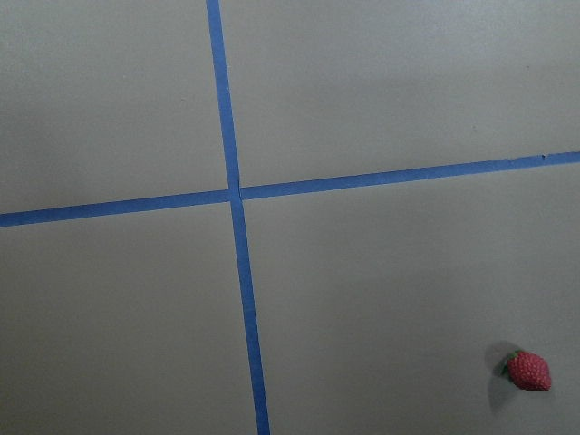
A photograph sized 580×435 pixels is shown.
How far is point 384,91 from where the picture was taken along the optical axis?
1.144 ft

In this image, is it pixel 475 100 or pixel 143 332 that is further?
pixel 475 100

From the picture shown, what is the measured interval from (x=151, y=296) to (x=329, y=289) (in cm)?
14.3

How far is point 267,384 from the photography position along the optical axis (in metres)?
0.345

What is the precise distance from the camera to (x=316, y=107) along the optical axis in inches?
13.52

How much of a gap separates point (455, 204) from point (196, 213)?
216mm

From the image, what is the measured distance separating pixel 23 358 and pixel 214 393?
151mm

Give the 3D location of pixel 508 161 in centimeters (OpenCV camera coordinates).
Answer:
(18.7, -5.0, 36.1)

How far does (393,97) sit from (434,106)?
0.118ft

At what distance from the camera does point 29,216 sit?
32.4 cm

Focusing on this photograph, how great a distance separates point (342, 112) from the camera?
34.6cm

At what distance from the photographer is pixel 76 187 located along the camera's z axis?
1.073 feet

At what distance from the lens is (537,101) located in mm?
362

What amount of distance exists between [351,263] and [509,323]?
0.493 ft

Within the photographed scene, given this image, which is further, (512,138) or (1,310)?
(512,138)

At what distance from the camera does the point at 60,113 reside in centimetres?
32.5

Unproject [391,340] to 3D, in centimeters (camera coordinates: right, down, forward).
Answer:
(8.5, 10.1, 35.5)

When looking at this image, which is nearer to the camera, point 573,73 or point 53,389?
point 53,389

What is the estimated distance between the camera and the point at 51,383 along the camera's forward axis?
1.078 feet

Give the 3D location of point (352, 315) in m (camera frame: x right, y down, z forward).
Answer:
(0.051, 0.080, 0.351)

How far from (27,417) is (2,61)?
27.6 cm
